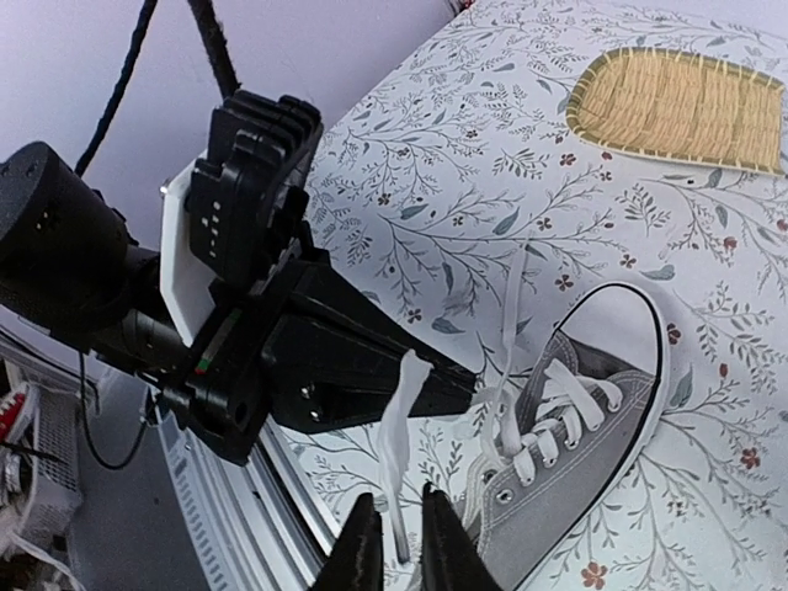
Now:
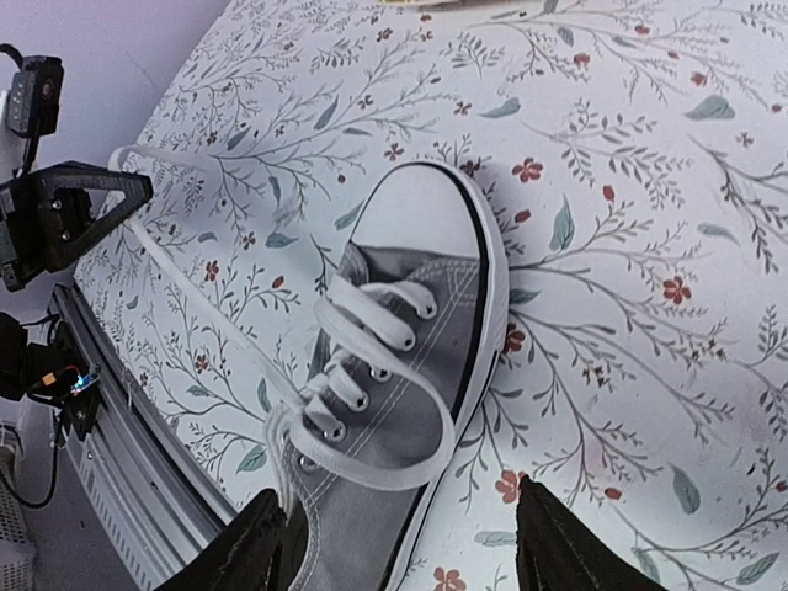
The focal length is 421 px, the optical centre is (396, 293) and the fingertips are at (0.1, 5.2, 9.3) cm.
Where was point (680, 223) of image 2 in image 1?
[767, 407]
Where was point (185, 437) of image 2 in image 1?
[307, 466]
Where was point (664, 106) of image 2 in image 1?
[782, 305]
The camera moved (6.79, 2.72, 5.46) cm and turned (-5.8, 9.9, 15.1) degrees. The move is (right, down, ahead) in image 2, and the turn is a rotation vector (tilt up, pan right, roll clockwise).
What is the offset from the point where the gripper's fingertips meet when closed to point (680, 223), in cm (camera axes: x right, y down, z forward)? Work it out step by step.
Same point in image 1: (767, 407)
Lens distortion: too large to triangulate
Depth ≈ 17.6 cm
Right of the camera ≈ 14.3 cm
Down from the camera ≈ -3.5 cm
Offset = (right, down, depth) - fingertips = (14.3, -3.5, 17.6) - (0.1, 5.2, 9.3) = (14.2, -8.7, 8.3) cm
Between the fingers? no
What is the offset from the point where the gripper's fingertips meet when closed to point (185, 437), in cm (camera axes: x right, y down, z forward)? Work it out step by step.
Same point in image 1: (307, 466)
Lens distortion: too large to triangulate
Depth ≈ 29.0 cm
Right of the camera ≈ -16.6 cm
Down from the camera ≈ 11.4 cm
Offset = (right, down, depth) - fingertips = (-16.6, 11.4, 29.0) - (0.1, 5.2, 9.3) = (-16.7, 6.2, 19.7) cm
Between the fingers? no
